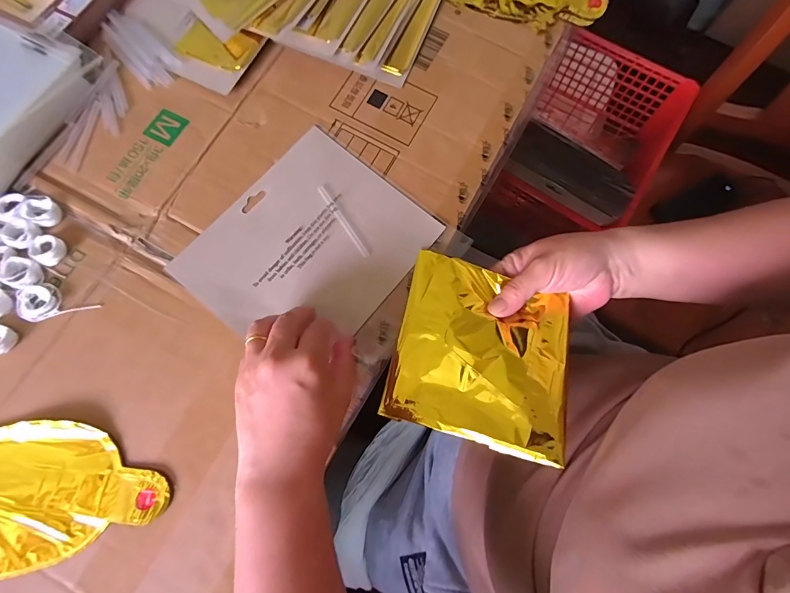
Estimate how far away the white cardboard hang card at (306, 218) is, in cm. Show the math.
Edges: (374, 171), (234, 331)
Actual size: about 19.3 cm
Size in pixels = sqrt((374 - 234)^2 + (331 - 171)^2) = 213 px
Focal length: about 390 px
Distance = focal length * actual size / size in pixels = 390 * 19.3 / 213 = 35.3 cm
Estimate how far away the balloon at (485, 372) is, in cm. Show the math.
Edges: (399, 332), (565, 381)
Actual size: about 14.1 cm
Size in pixels = sqrt((565 - 399)^2 + (381 - 332)^2) = 173 px
Distance = focal length * actual size / size in pixels = 390 * 14.1 / 173 = 31.8 cm
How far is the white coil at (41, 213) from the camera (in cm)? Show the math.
Edges: (19, 211), (62, 211)
Actual size: about 3.9 cm
Size in pixels = 62 - 19 = 43 px
Distance = focal length * actual size / size in pixels = 390 * 3.9 / 43 = 35.4 cm
